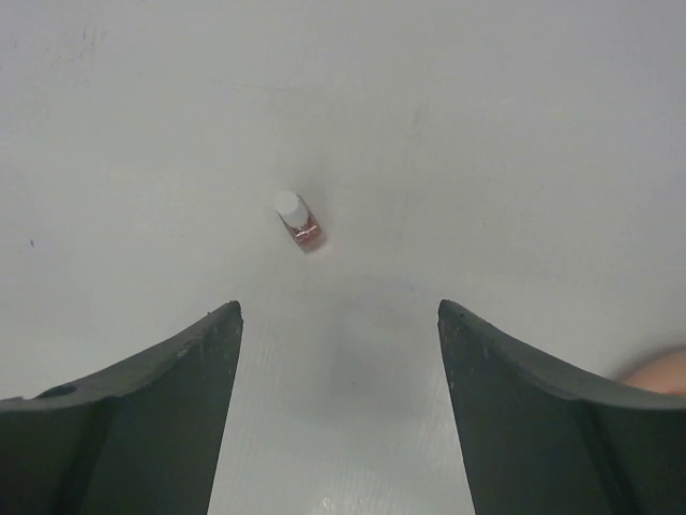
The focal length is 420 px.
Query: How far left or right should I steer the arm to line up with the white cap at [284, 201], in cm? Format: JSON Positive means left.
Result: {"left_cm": 4.1}
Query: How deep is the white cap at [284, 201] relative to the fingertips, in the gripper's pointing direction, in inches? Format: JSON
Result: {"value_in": 5.6}
